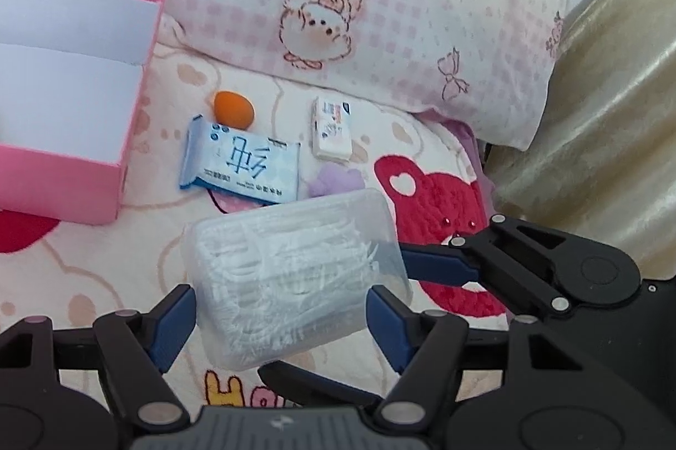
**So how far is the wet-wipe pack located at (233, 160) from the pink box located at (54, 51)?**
24.9 centimetres.

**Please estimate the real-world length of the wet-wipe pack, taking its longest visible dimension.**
12.0 centimetres.

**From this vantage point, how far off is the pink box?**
40.3 centimetres.

